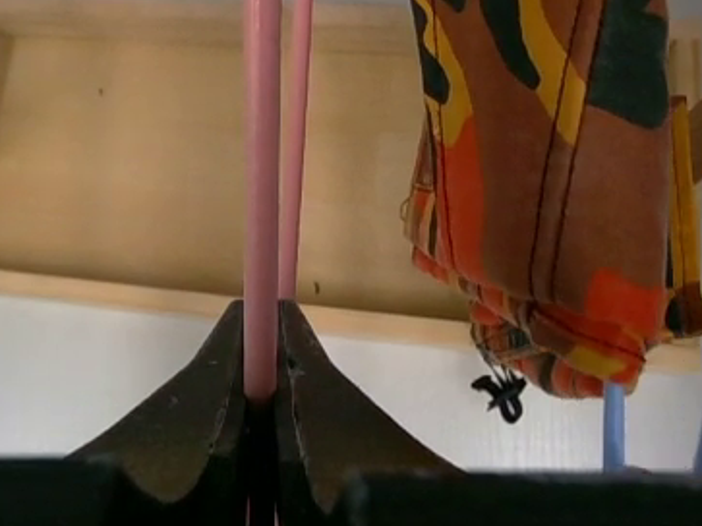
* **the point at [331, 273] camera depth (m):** 0.561
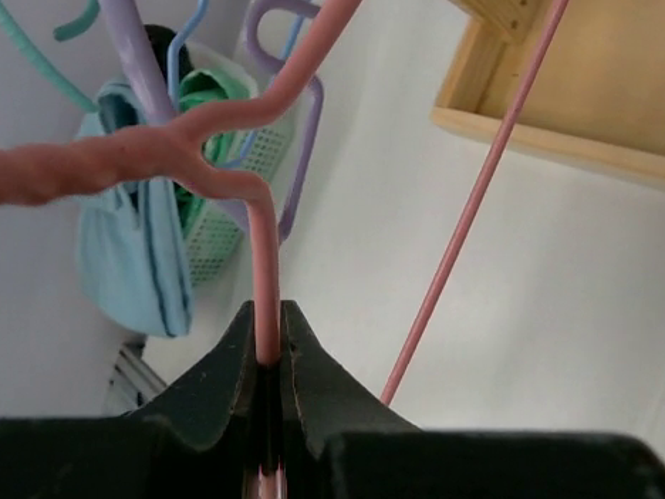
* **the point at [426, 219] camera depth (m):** 0.583
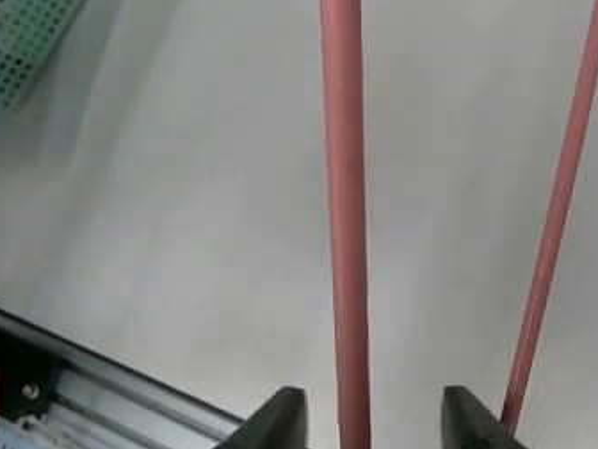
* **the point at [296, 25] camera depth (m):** 0.611
